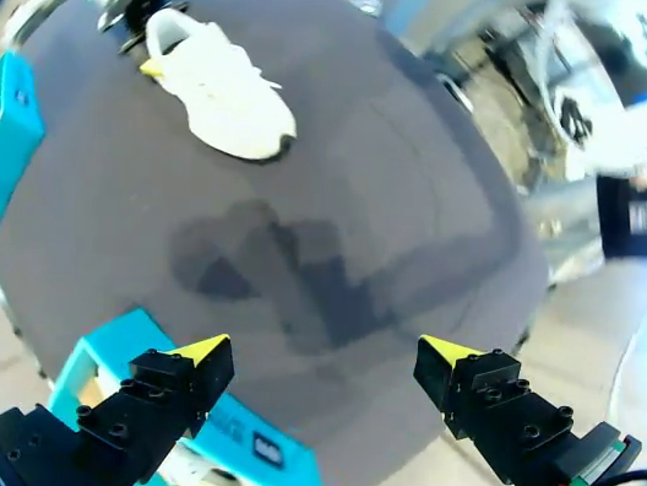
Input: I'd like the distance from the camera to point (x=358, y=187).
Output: 36.3 centimetres
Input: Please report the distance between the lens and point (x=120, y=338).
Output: 21.1 centimetres
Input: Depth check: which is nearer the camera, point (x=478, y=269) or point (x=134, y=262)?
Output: point (x=134, y=262)
